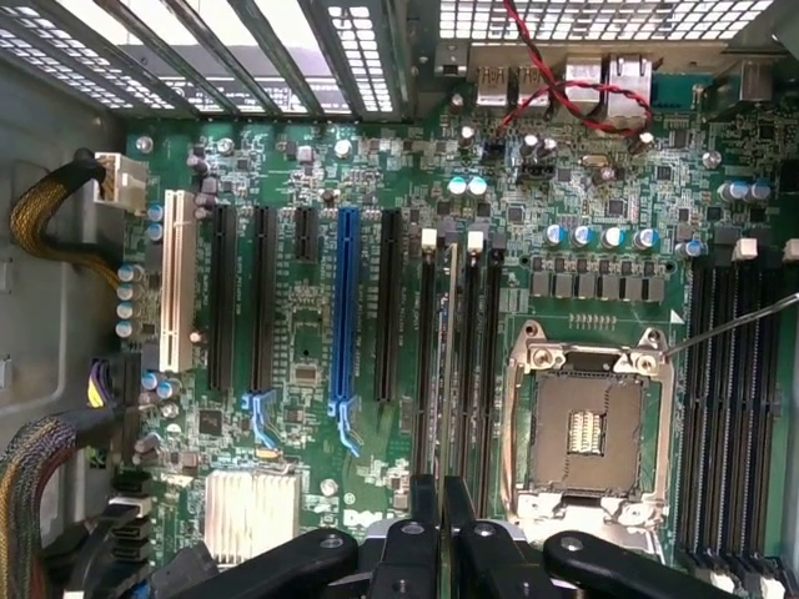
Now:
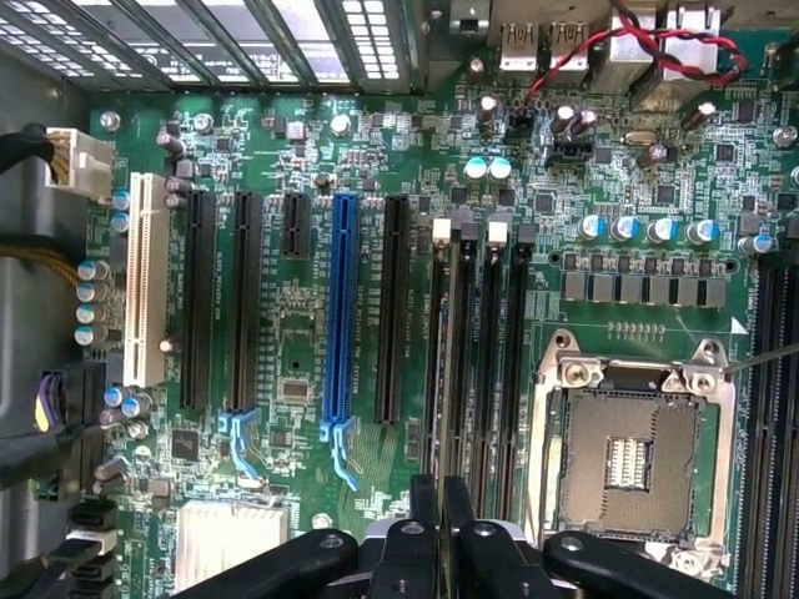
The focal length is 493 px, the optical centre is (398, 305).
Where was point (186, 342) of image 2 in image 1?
[213, 333]
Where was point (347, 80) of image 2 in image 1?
[349, 111]
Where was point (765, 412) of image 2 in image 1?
[697, 387]
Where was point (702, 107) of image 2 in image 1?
[643, 136]
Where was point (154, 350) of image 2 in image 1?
[184, 340]
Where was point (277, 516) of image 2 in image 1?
[291, 481]
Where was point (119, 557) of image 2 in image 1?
[153, 520]
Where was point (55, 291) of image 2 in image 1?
[98, 291]
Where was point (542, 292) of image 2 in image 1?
[514, 289]
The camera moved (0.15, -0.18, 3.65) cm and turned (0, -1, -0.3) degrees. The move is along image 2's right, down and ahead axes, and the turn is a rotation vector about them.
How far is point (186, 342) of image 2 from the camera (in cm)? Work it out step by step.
In image 1: (213, 333)
Lens distortion: small
With the camera's turn undone = (213, 333) rotated by (0, 1, 0.3) degrees = (223, 332)
Shift in x = 223 - 186 = 37 px
Pixels from centre = 223 - 398 = -175 px
Depth = (focal length * move right - pixels from centre * move ahead) / shift = (493 * 0.15 - (-175) * 3.65) / 37 = (73.95 - (-638.75)) / 37 = 712.7 / 37 = 19.3 cm
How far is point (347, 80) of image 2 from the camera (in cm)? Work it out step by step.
In image 1: (349, 111)
Lens distortion: small
With the camera's turn undone = (349, 111) rotated by (0, 1, 0.3) degrees = (359, 111)
Shift in y = 111 - 80 = 31 px
Pixels from centre = 111 - 305 = -194 px
Depth = (focal length * move down - pixels from centre * move ahead) / shift = (493 * (-0.18) - (-194) * 3.65) / 31 = (-88.74 - (-708.1)) / 31 = 619.36 / 31 = 20.0 cm
